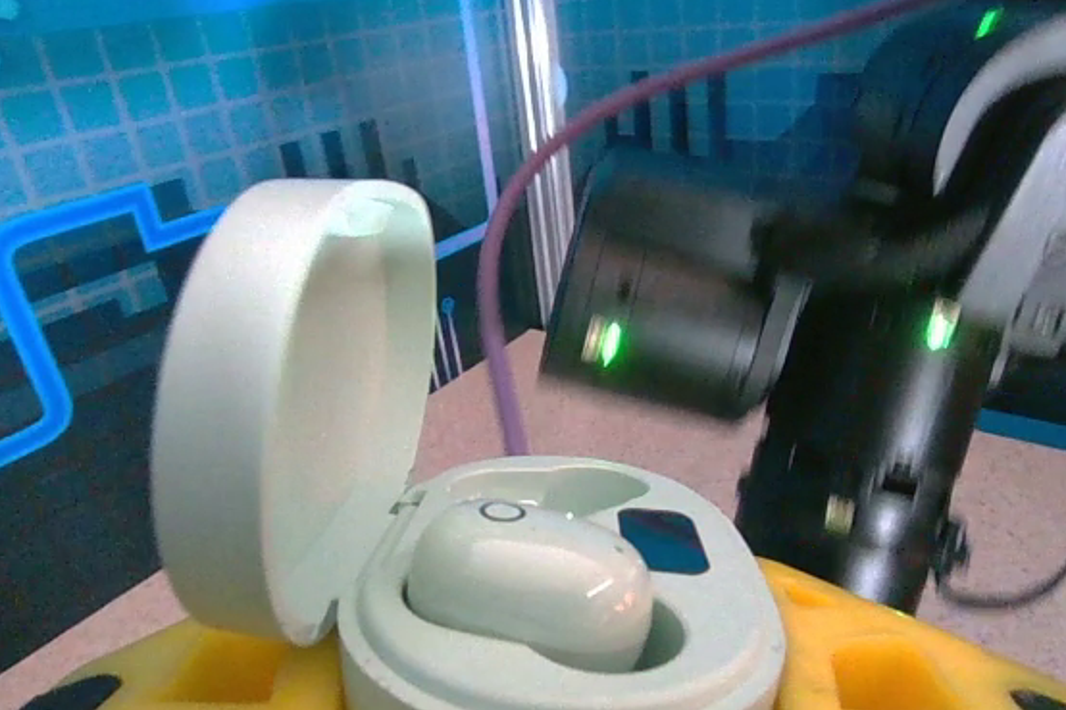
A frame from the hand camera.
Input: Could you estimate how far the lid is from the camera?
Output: 4.7 cm
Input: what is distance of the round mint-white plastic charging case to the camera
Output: 6.8 cm
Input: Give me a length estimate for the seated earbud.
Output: 2.0 cm
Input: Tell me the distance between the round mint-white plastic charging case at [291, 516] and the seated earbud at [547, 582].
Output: 2.6 cm
